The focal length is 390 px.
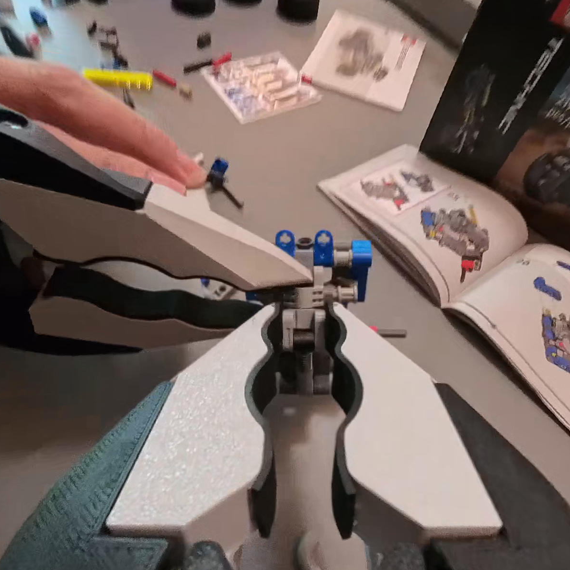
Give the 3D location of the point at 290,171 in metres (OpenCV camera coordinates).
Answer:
(0.005, -0.086, 0.326)

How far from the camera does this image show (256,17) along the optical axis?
456 mm

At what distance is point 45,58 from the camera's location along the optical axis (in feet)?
1.23

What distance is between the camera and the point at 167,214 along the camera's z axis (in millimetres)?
125

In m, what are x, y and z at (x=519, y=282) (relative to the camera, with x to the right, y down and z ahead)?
(0.161, 0.001, 0.260)

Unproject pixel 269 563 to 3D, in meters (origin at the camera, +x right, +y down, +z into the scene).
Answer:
(-0.008, 0.134, 0.166)

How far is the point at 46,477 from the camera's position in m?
0.18

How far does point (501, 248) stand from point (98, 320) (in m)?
0.27

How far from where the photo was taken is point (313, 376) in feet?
0.54

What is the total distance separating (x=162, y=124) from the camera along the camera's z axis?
342 millimetres

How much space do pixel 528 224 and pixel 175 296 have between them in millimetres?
289

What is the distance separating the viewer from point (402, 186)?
1.031 ft

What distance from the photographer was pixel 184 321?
0.504 feet

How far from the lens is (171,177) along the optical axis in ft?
0.51
